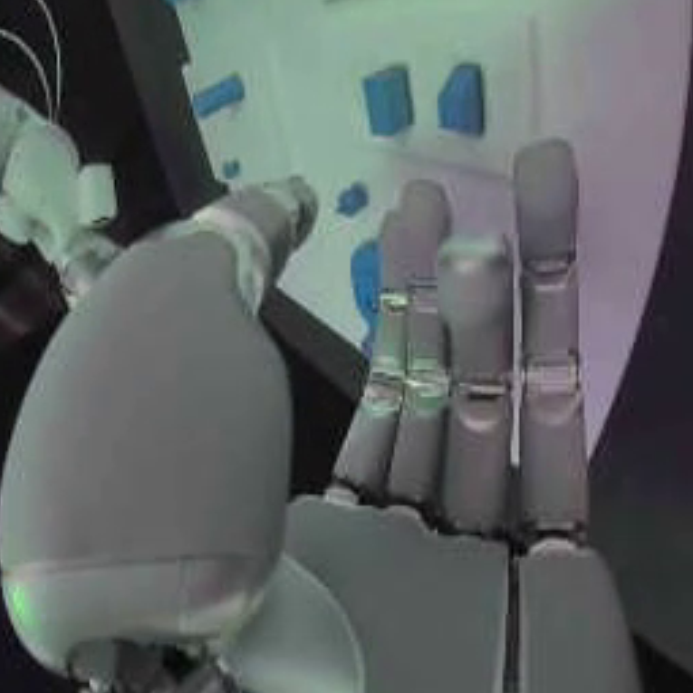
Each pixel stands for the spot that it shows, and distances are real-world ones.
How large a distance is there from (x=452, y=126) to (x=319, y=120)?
112 millimetres

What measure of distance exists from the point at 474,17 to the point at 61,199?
0.314 meters

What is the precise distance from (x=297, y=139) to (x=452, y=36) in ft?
0.454

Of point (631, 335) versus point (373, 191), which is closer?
point (631, 335)

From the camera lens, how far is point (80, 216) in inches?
9.65

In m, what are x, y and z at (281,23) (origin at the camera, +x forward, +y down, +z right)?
(0.185, -0.158, -0.038)

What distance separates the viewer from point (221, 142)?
0.320 m

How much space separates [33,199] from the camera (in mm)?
218

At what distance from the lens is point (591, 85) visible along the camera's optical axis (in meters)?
0.097

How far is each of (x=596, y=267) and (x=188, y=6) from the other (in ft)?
1.145

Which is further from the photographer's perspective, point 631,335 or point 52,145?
point 52,145

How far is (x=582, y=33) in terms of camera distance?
0.089 metres

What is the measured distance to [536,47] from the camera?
0.103 meters

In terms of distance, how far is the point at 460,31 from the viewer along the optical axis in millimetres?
116

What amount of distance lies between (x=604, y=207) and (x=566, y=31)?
0.177 ft

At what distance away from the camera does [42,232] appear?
237mm

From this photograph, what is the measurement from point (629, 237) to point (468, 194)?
0.073m

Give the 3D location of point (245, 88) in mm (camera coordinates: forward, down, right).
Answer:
(246, -160, -77)

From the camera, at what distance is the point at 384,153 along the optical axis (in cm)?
18.3

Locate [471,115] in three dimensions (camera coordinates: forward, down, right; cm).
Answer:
(12.1, -6.8, 4.8)
